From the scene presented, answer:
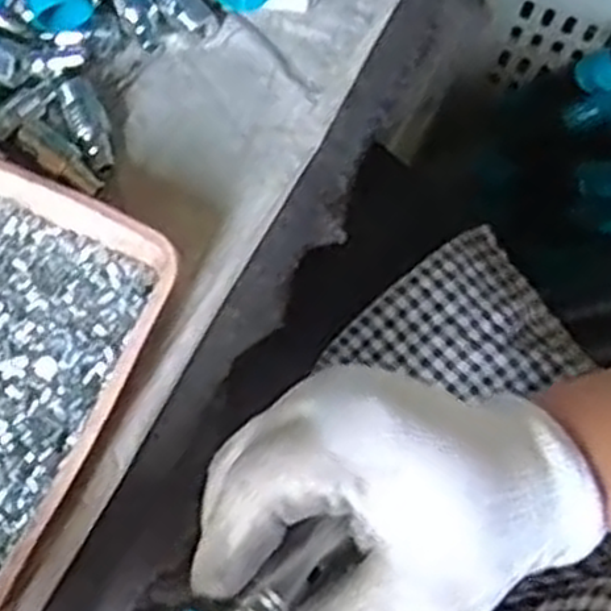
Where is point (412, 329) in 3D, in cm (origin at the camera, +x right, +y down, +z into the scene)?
(6.2, 1.4, 59.5)

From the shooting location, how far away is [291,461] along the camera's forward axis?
0.298 meters

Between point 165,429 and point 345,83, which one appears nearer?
point 165,429

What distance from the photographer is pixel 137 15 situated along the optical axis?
1.699 ft

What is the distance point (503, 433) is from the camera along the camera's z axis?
0.330 m

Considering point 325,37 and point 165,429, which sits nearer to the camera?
point 165,429

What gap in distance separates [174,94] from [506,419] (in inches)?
10.62

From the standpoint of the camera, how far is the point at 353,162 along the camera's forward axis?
0.527 meters

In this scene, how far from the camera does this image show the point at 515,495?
12.45 inches

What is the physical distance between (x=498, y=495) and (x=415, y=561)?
0.033 metres

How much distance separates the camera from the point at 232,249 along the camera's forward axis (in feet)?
1.577

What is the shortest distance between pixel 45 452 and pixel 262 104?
218 millimetres

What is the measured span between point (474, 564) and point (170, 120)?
29.4cm

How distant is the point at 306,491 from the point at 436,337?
305 mm

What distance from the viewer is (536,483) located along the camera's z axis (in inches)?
12.75

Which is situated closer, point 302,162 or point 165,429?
point 165,429

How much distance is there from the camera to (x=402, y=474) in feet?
0.996

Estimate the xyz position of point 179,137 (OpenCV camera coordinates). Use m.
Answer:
(-0.067, -0.089, 0.507)

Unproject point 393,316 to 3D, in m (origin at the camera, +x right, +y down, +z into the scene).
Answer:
(0.051, 0.006, 0.596)

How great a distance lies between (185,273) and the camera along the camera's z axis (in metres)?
0.474

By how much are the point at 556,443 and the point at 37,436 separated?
21.9 cm
